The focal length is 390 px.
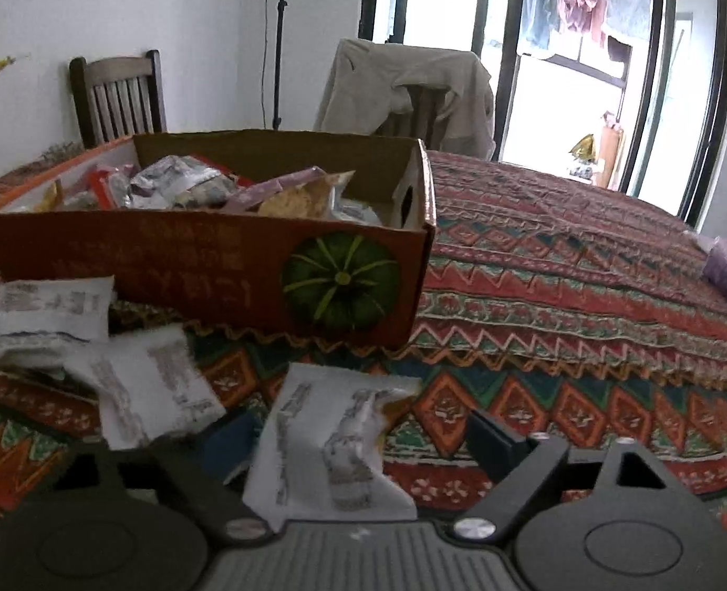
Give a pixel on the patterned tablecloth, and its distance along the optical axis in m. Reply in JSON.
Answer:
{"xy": [544, 279], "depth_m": 0.295}

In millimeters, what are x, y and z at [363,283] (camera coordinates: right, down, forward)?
(0, -6, 187)

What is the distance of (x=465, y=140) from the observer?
1.082 metres

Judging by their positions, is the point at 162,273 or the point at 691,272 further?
the point at 691,272

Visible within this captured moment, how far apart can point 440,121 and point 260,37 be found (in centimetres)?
113.2

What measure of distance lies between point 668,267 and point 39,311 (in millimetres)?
577

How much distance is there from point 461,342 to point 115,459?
188 mm

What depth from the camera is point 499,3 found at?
1.517 meters

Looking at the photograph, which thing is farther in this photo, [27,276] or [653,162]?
[653,162]

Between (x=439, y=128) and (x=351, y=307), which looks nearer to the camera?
(x=351, y=307)

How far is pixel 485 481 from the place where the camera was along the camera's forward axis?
5.66 inches

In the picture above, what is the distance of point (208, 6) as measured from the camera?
1.199 metres

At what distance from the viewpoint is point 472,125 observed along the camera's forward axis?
41.43 inches

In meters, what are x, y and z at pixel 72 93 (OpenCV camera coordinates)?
(-0.712, -0.518, 0.667)

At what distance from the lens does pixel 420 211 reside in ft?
0.664

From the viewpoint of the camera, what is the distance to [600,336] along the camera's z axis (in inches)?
9.28

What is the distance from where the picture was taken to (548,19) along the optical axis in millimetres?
1810

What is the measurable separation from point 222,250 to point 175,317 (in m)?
0.064
